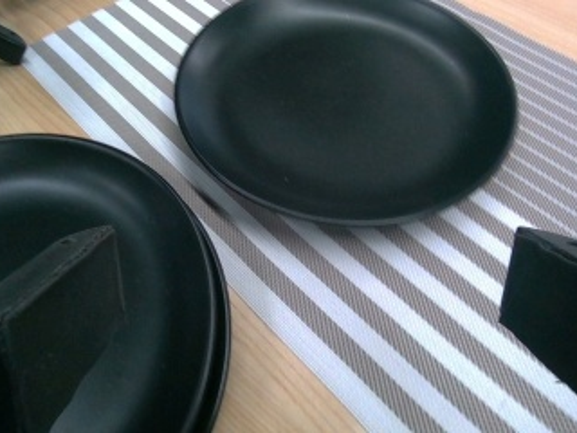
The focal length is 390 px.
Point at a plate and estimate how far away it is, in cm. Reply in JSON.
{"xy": [347, 105], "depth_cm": 26.2}
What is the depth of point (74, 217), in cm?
21.7
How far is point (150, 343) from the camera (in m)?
0.180
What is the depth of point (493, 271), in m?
0.212
